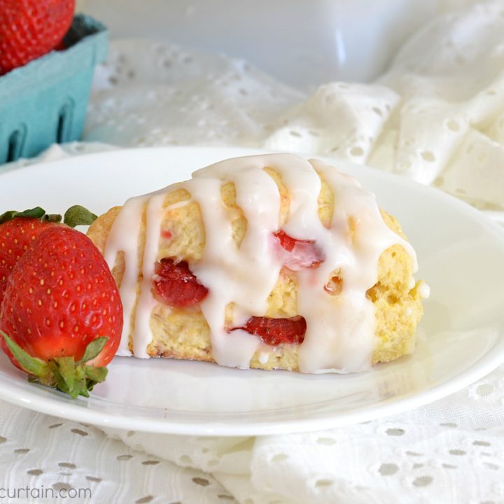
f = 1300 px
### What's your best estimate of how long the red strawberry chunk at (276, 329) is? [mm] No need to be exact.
Approximately 22 mm.

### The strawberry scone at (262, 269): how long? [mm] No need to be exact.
I'd say 98 mm.

